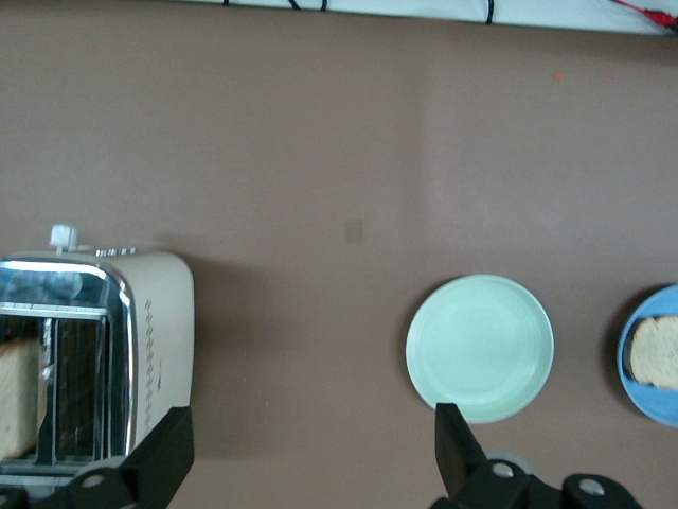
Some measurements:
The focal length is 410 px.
I'd like to know which is nearer the camera: the surface at (137, 290) or the surface at (66, 27).
Answer: the surface at (137, 290)
the depth at the surface at (324, 176)?
Answer: 54.7 centimeters
How far away from the viewer does the surface at (118, 176) sit?
Answer: 54.3 centimeters
Check: the surface at (447, 322) nearer than 120 centimeters to camera? True or false?
Answer: true
Need depth of the surface at (286, 173) from the camera.
Answer: 54.6 centimeters
